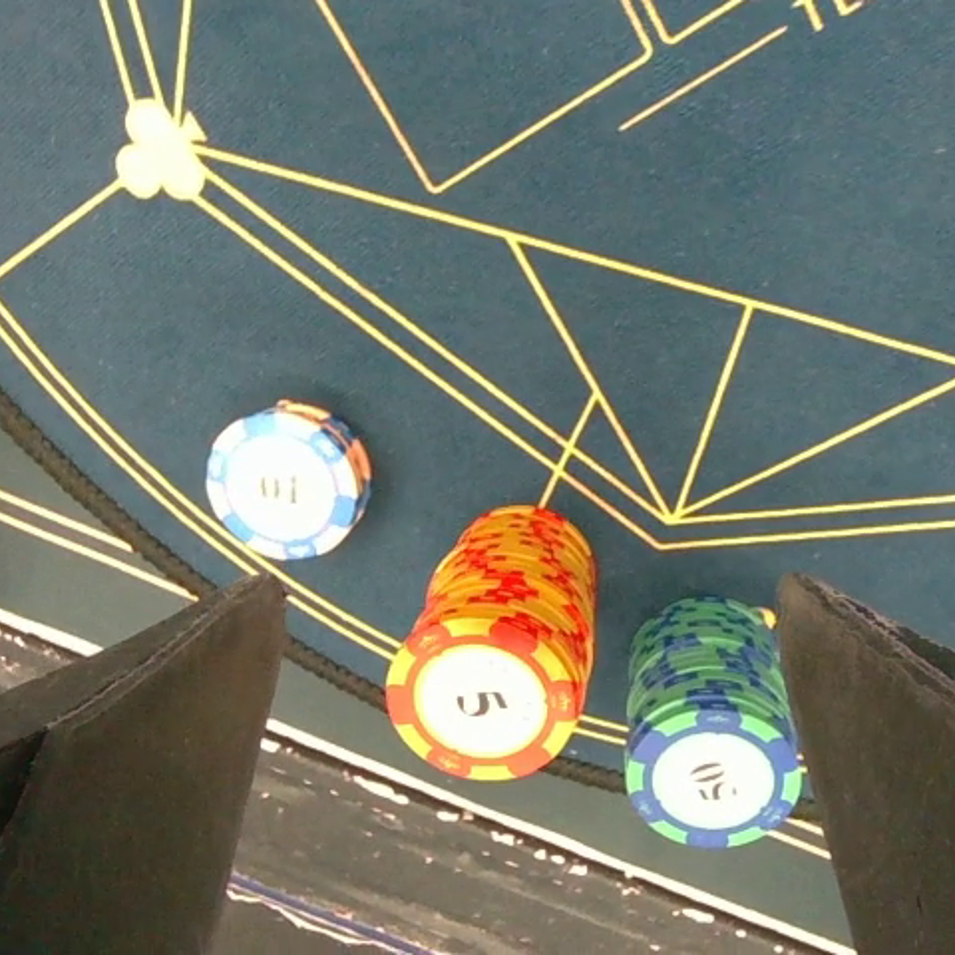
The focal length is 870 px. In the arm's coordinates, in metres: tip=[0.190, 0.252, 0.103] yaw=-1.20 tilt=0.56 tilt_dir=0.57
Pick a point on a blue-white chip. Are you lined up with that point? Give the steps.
Blue-white chip: pixel (287, 488)
Where the gripper would land: (555, 544)
Gap right in the picture ≈ -0.072 m
Gap up in the picture ≈ 0.006 m
Picture right, in the arm's axes = (cos(yaw), sin(yaw)) = (cos(-1.20), sin(-1.20)) = (0.362, -0.932)
Picture up, in the arm's axes = (-sin(yaw), cos(yaw)) = (0.932, 0.362)
Move = gap right * picture right + gap up * picture up = -0.072 * (0.362, -0.932) + 0.006 * (0.932, 0.362) = (-0.020, 0.069) m
Target = tip + move = (0.190, 0.252) + (-0.020, 0.069) = (0.170, 0.321) m
Distance to move = sqrt((-0.020)^2 + 0.069^2) = 0.072 m
Lined up (within 0.02 m)? 0.072 >= 0.02, so no
